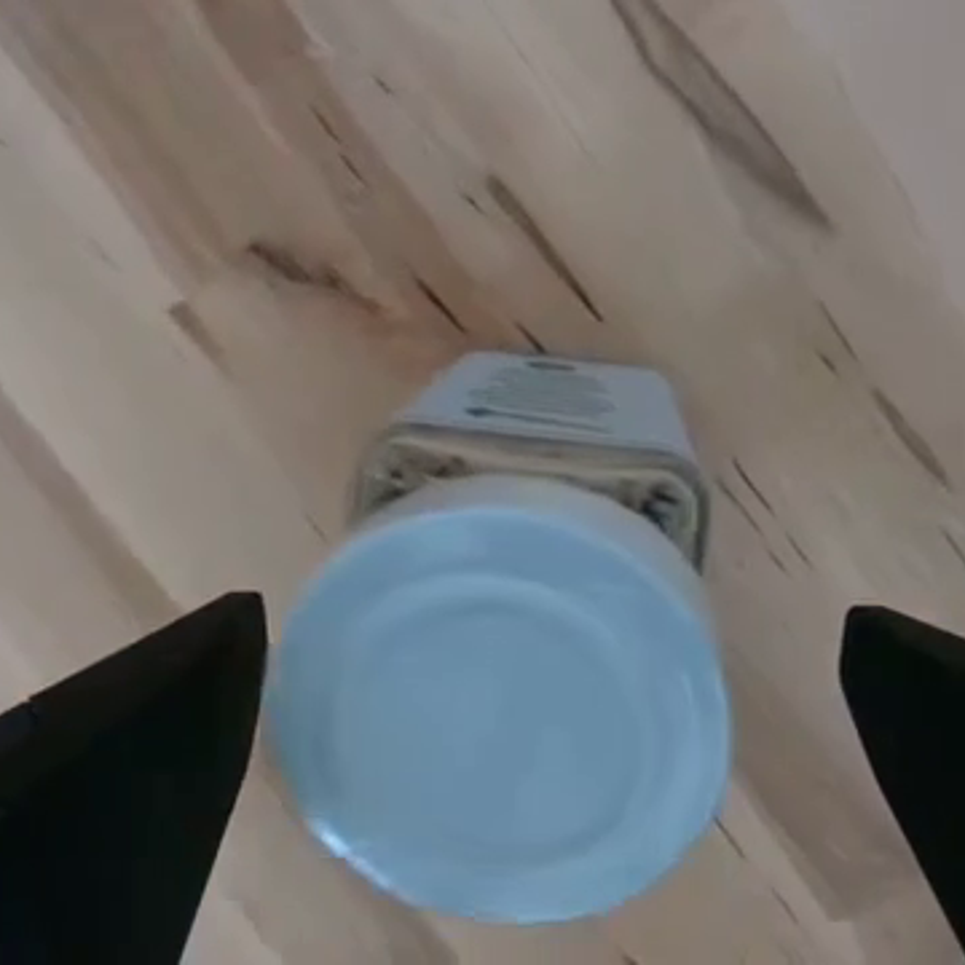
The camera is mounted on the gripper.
Robot, how far are your fingertips from the white-lidded jar (centimeters)? -> 3 cm from the fingertips.
